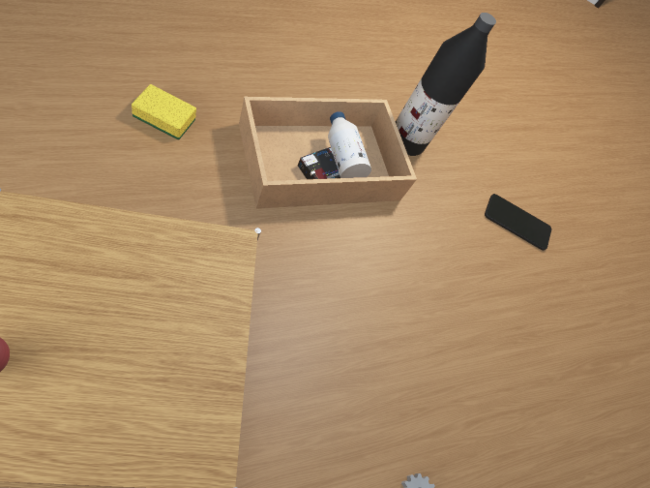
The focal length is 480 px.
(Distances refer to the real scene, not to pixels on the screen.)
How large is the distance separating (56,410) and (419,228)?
69.9 cm

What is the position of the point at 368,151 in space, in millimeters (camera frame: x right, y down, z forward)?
(90, -195, 1022)

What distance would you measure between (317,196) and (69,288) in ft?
1.548

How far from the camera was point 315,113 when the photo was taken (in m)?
0.979

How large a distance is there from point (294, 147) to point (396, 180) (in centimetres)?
21.6

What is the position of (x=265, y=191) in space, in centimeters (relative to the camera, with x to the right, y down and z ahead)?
(-10.3, -9.2, 83.4)

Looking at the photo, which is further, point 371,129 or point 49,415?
point 371,129

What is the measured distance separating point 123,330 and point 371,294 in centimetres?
45.5

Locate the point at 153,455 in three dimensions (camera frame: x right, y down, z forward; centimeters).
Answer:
(-17.4, 21.4, 48.2)

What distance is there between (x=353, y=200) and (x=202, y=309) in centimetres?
45.3

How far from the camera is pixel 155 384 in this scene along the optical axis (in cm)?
51.4

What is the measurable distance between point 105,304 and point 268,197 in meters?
0.380

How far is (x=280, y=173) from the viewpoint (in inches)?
36.57

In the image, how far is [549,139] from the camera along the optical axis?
122.1 cm

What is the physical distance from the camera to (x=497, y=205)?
3.440ft

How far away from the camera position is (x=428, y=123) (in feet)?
3.184

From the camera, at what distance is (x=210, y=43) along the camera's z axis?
1.044 metres

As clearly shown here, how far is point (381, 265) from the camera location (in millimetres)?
900

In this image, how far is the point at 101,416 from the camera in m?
0.484
